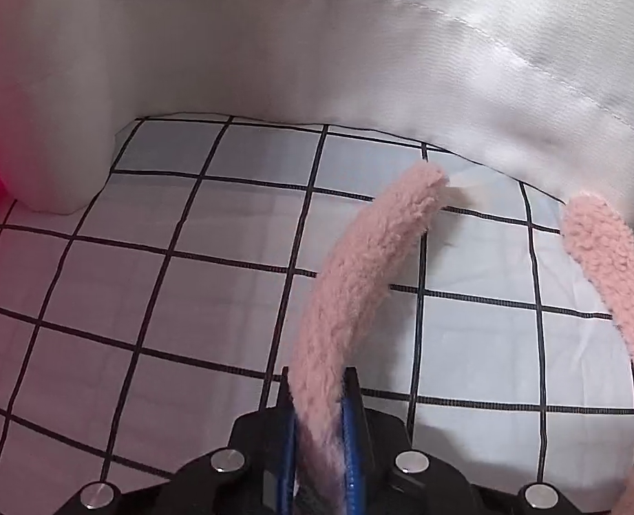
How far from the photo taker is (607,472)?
0.363 feet

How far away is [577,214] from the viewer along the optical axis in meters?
0.148

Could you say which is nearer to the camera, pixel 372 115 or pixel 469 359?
pixel 469 359

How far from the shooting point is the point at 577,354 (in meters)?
0.135

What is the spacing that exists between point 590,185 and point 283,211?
12.3cm

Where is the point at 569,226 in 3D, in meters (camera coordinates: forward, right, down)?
(0.154, 0.105, -0.014)

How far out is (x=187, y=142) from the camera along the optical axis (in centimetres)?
18.7

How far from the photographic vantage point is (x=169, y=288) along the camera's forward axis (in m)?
0.148

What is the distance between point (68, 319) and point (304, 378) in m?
0.097

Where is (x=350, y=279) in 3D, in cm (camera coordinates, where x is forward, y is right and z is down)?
(12.6, 1.0, 0.7)

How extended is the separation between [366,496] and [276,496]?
17 mm

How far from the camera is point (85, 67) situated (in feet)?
0.422

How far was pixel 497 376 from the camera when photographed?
131 millimetres

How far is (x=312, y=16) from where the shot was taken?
15.3 centimetres

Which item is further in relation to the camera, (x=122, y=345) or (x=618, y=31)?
(x=122, y=345)

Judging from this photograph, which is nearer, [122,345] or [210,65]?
[122,345]

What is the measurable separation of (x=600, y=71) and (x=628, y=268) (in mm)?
81
